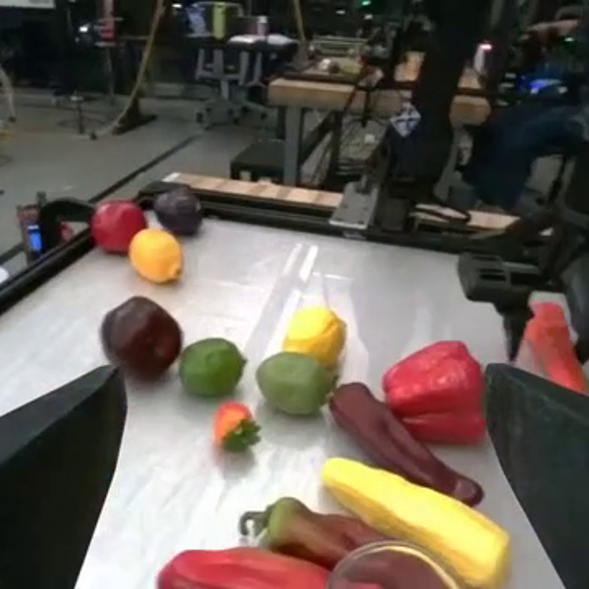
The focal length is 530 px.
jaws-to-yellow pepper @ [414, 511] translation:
right 3.3 inches, down 6.7 inches, forward 6.1 inches
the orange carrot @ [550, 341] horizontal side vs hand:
right
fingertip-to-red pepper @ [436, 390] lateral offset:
right 4.6 inches
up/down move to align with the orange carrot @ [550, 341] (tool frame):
down 5.3 inches
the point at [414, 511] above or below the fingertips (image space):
below
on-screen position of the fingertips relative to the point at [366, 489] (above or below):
above
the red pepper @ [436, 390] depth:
14.9 inches
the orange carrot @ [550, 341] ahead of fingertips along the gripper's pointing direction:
12.7 inches
